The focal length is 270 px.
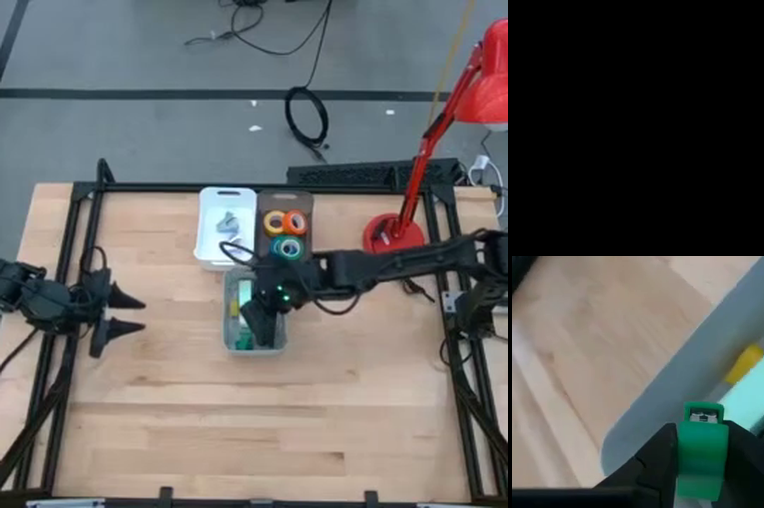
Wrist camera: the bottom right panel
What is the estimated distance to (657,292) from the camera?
284mm

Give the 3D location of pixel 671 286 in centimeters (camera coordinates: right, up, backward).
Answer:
(3.5, 9.8, -27.4)

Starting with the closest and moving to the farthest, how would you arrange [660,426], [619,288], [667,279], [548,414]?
[660,426] → [667,279] → [619,288] → [548,414]

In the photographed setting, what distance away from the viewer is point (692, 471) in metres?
0.085

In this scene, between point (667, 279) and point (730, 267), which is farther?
point (667, 279)

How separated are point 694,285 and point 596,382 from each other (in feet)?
0.488

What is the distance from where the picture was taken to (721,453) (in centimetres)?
8.3

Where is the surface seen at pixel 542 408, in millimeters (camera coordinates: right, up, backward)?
(-120, -34, -358)

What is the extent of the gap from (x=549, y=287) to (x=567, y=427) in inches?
8.01

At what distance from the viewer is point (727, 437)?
87 mm

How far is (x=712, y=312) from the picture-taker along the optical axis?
154 mm

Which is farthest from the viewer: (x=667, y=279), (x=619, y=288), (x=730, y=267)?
(x=619, y=288)

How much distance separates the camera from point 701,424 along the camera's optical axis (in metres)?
0.088

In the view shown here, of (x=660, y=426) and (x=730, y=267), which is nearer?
(x=660, y=426)

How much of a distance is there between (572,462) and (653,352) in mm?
155

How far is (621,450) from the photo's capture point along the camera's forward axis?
189 millimetres

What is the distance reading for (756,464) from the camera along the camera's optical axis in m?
0.065

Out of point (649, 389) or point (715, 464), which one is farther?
point (649, 389)

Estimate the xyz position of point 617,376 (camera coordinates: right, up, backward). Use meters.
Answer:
(-0.021, 0.006, -0.295)

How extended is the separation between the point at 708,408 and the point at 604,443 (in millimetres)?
105

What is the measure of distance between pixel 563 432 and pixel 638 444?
0.152 m

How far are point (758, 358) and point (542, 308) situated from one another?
1.042ft

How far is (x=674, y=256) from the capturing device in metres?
0.279
